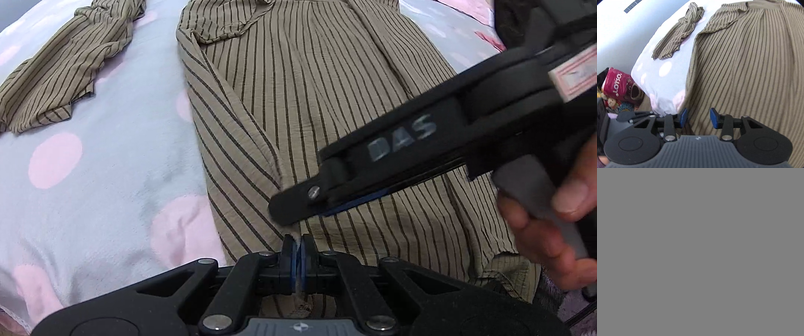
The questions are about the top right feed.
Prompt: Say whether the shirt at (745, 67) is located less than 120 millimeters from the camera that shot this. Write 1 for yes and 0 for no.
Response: 0

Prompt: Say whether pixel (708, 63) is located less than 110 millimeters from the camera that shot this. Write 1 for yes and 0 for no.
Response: 0

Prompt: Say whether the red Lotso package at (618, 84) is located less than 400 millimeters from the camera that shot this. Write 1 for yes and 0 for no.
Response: 0

